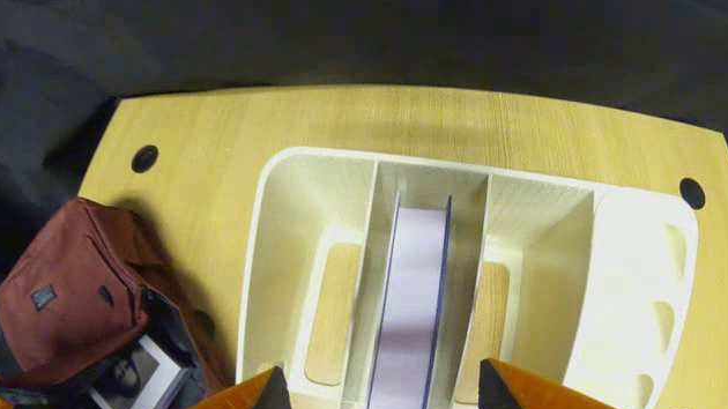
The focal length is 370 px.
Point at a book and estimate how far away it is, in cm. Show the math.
Position in the image: (409, 329)
Endpoints: (379, 323), (438, 332)
Apparent size = √((438 - 379)² + (332 - 323)²) = 60 px
Actual size ≈ 2.9 cm
Depth = focal length × actual size / apparent size = 370 × 2.9 / 60 = 17.9 cm
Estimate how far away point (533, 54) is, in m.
0.335
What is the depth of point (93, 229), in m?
0.354
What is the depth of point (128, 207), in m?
0.497
